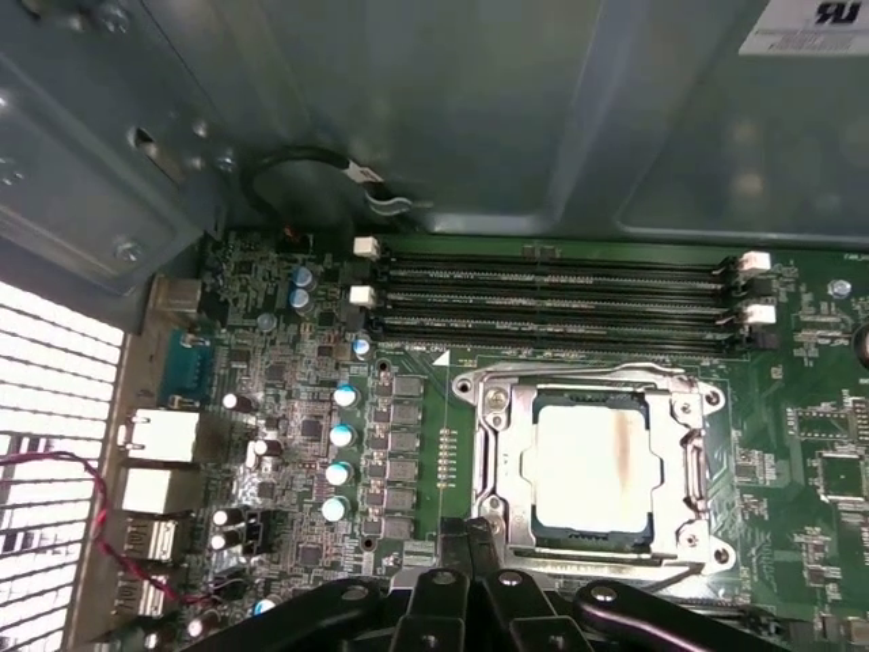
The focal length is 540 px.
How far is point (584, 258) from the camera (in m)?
0.219
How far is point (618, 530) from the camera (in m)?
0.186
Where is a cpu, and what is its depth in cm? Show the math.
Pixel: (591, 476)
Edges: (523, 469), (660, 469)
Apparent span = 660 - 523 = 137 px
Real span ≈ 4.9 cm
Depth = focal length · real span / apparent span = 540 · 4.9 / 137 = 19.3 cm
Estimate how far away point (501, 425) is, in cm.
20.0
